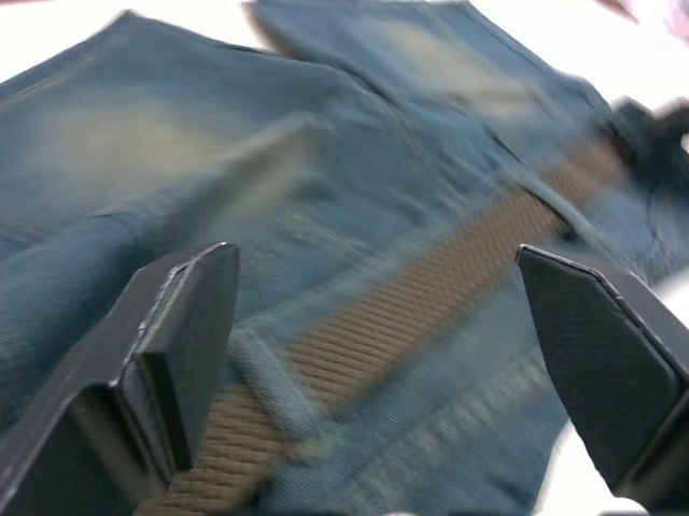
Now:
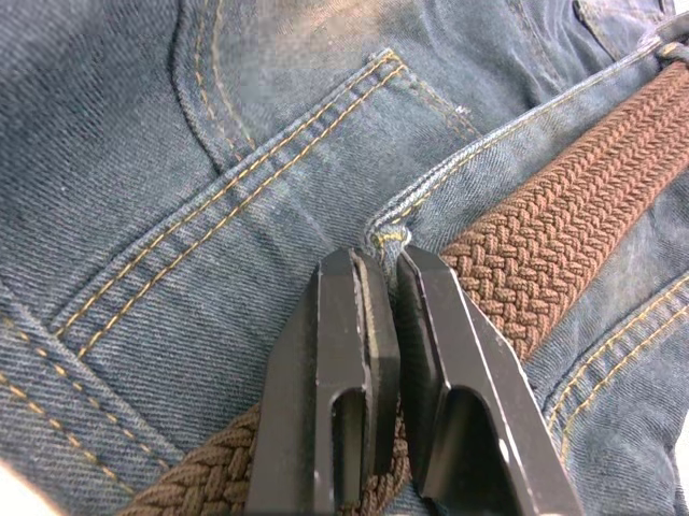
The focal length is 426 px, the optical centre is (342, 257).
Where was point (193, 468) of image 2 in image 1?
out of view
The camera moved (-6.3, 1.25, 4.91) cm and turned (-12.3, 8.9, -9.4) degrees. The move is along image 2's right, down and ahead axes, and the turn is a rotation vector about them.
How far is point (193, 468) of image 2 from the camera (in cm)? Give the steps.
Match in image 1: out of view, so can't triangulate
Estimated depth ~ 6.6 cm
